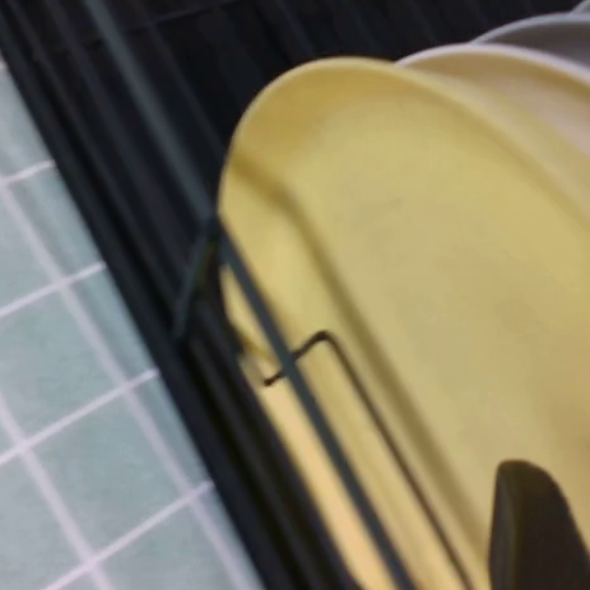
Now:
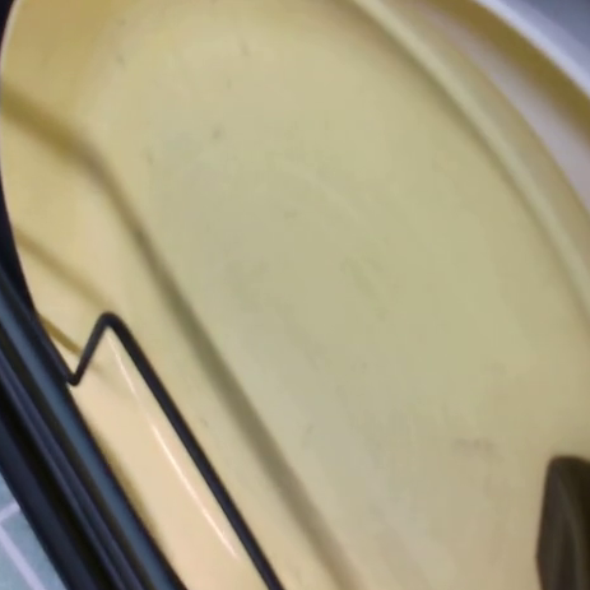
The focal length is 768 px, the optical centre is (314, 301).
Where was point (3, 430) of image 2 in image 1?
[203, 422]
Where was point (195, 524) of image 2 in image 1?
hidden
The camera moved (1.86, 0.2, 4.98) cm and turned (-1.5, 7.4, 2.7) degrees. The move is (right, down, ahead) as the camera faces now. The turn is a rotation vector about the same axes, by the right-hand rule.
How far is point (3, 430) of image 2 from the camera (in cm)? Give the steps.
In image 1: (203, 422)
Lens distortion: small
With the camera's turn undone = (203, 422) rotated by (1.5, -7.4, -2.7) degrees = (105, 412)
Disparity in x = 105 - 3 = 102 px
Pixels from centre = 105 - 314 = -209 px
Depth = (focal length * move right - pixels from centre * move ahead) / disparity = (768 * 1.86 - (-209) * 4.98) / 102 = (1428.48 - (-1040.82)) / 102 = 2469.3 / 102 = 24.2 cm
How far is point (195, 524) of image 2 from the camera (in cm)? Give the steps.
In image 1: hidden, so can't triangulate
Estimated depth: about 23.4 cm
